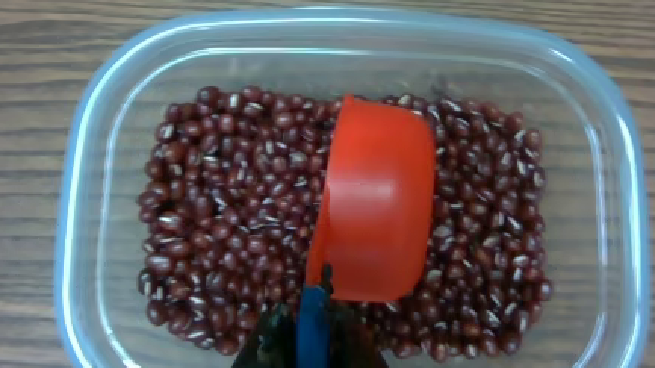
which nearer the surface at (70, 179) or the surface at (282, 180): The surface at (70, 179).
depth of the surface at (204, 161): 0.168 m.
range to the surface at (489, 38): 0.136 m.
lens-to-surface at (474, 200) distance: 0.172 m.
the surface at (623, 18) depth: 0.217 m.
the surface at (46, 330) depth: 0.200 m.
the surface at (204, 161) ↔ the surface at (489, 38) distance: 0.099 m.
